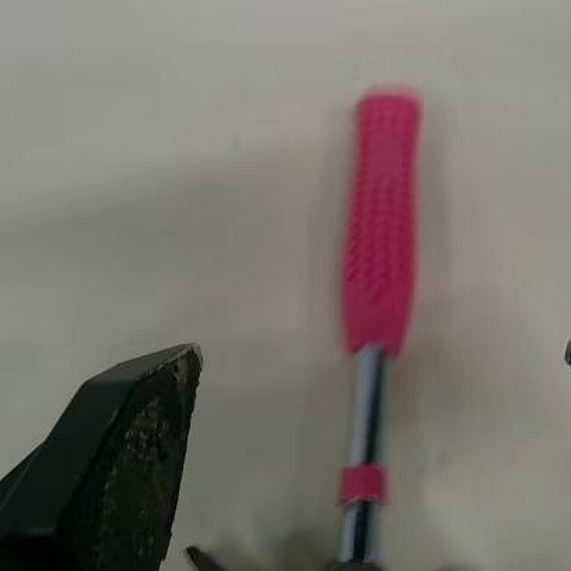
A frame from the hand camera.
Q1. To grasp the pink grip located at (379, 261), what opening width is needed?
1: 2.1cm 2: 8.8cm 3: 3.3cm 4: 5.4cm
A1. 1

